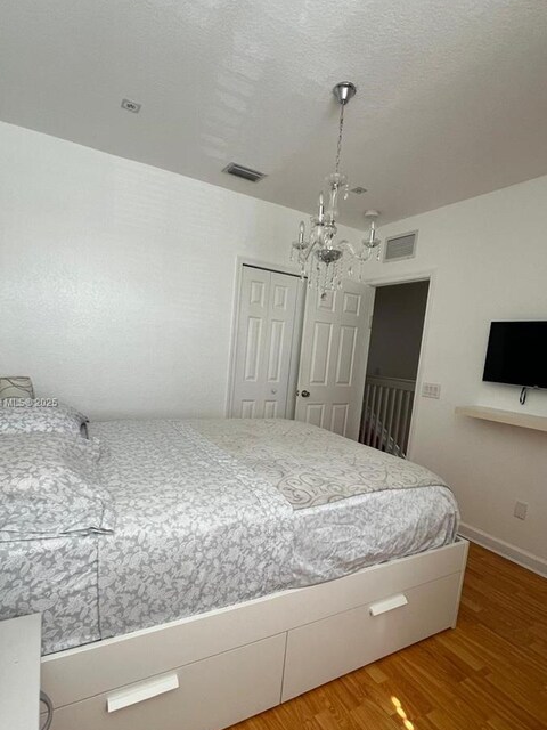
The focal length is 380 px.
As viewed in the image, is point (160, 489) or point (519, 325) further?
point (519, 325)

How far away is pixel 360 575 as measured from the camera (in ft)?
4.95

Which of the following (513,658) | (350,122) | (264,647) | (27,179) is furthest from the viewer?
(27,179)

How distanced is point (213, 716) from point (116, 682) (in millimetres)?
427

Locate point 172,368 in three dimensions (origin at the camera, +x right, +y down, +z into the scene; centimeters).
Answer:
(-87, 6, 326)

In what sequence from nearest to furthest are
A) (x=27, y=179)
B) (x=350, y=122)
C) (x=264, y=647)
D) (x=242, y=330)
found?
(x=264, y=647) → (x=350, y=122) → (x=27, y=179) → (x=242, y=330)

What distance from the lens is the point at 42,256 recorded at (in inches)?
109

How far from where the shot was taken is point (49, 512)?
1.06 meters

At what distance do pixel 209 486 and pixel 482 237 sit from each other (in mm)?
2893

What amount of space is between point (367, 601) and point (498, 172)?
113 inches

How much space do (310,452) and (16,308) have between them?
2.27 metres

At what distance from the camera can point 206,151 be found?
9.11ft

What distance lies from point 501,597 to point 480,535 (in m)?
0.70

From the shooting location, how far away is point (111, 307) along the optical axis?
9.83 ft

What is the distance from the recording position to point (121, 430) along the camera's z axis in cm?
233

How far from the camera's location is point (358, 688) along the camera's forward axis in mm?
1489

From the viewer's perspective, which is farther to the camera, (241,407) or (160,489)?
(241,407)

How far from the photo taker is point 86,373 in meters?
2.92

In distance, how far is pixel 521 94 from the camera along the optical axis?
199 centimetres

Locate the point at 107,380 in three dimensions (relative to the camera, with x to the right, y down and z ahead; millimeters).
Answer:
(-1314, 142, 3003)

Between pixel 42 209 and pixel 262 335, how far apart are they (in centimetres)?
193

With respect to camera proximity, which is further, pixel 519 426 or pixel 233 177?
pixel 233 177

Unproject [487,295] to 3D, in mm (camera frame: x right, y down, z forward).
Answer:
(1654, -511, 3012)
